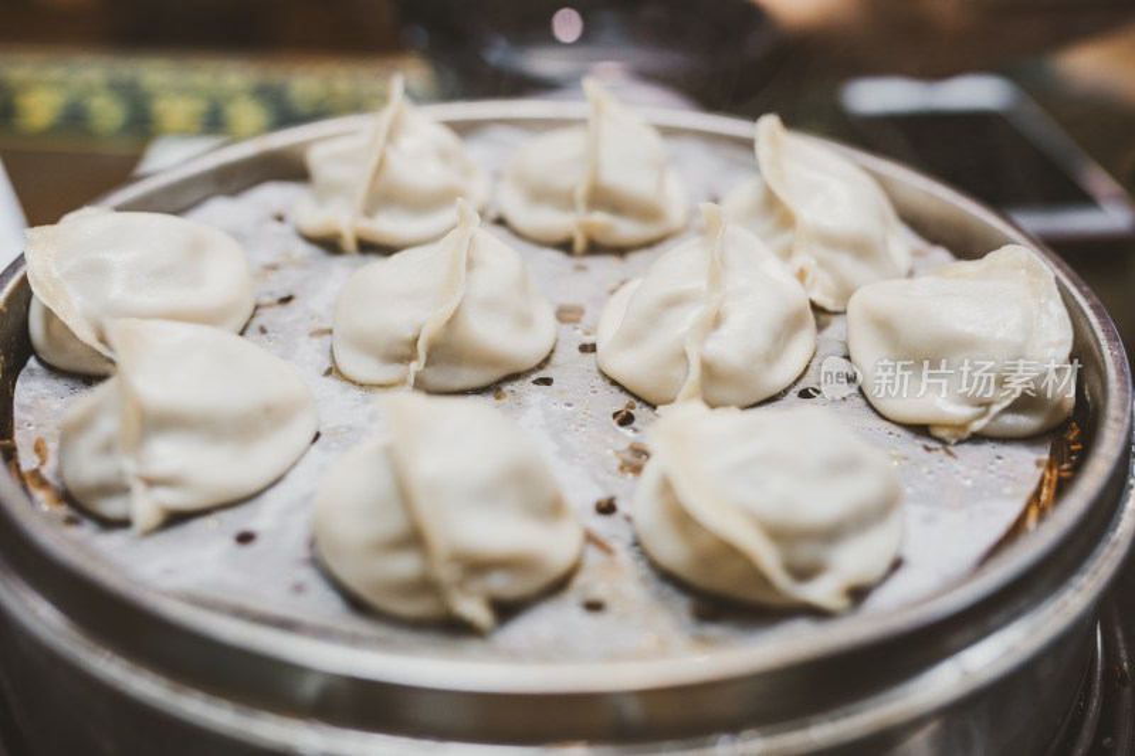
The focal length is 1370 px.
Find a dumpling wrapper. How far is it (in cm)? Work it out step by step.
Location: (444, 515)
Opposite edges: (317, 504), (580, 526)
Size in the image = √((580 − 317)² + (526 − 504)²) = 264 px
Physical size ≈ 5.5 cm
Depth = focal length × physical size / size in the image = 1370 × 5.5 / 264 = 28.5 cm
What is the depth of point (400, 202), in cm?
40.7
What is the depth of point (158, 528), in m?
0.30
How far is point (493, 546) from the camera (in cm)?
28.3
